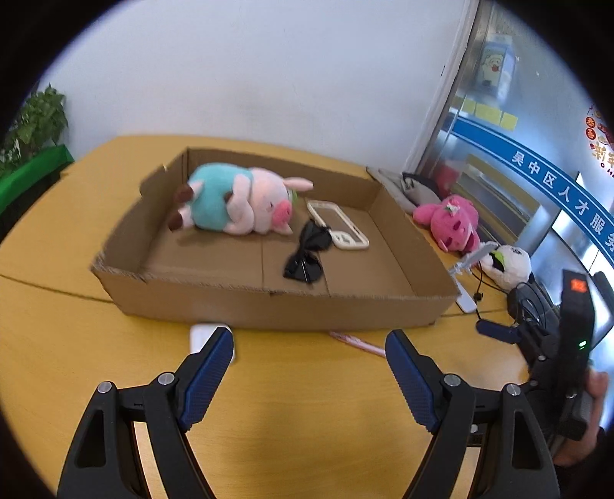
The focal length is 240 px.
What depth would a depth sensor at the camera report for the pig plush located at 238,205? Measure in mm. No need to be exact. Number only.
310
Compute the depth of the white earbud case located at 201,335 in camera coordinates. Measure in mm. No need to be exact. Number only.
215
Depth of the shallow cardboard box located at 268,303 from the viewer? Measure in mm. No need to be exact. Number only.
213
So how far away from us is the white phone case located at 339,235 in this picture? Measure in mm. No need to be exact. Number only.
440
quick q: the pink plush located at 452,224 under 1000mm from the cam?
yes
